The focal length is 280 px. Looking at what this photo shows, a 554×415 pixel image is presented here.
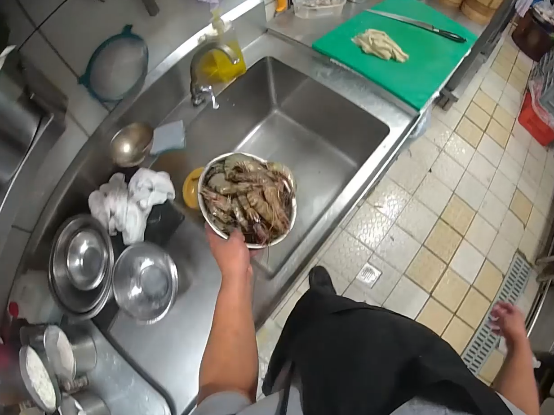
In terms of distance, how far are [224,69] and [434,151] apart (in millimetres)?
1369

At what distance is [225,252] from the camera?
48.9 cm

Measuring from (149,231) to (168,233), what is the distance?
5.1cm

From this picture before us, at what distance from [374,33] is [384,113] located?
0.935ft

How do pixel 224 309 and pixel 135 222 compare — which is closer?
pixel 224 309

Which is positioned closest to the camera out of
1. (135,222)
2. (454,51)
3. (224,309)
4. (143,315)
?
(224,309)

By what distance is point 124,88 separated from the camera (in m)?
0.566

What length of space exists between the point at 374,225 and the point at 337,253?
0.848 feet

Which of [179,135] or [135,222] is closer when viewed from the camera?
[135,222]

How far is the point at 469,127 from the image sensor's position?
1541 mm

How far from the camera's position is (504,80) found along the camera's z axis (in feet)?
5.418

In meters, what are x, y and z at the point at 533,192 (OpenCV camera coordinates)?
(1.837, -0.151, 1.360)

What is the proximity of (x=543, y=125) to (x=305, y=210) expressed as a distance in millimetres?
2009

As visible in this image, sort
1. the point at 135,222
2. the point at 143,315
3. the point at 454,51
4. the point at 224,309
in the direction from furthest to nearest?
the point at 454,51 > the point at 135,222 > the point at 143,315 > the point at 224,309

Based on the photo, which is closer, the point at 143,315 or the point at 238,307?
the point at 238,307

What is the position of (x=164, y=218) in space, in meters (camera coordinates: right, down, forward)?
(-0.284, 0.024, 0.652)

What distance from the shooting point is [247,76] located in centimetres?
78.5

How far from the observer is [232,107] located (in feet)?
2.844

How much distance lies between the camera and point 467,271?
4.191 ft

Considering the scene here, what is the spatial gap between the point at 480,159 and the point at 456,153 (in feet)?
0.644

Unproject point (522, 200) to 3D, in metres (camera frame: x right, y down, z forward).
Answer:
(1.667, -0.084, 1.349)

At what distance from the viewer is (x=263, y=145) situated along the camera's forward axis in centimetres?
105.4

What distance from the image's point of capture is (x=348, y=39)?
72.2 cm
